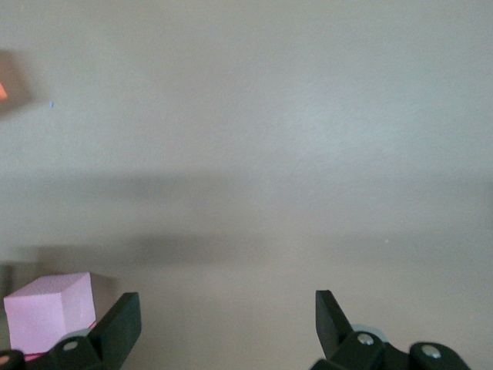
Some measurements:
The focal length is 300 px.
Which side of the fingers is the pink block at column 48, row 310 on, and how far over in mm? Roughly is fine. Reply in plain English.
For the pink block at column 48, row 310: 195 mm to the left.

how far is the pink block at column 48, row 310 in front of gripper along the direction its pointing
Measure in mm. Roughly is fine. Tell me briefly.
Around 135 mm forward.

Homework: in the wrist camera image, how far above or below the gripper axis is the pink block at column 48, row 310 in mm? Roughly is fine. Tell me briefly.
You need 85 mm down.

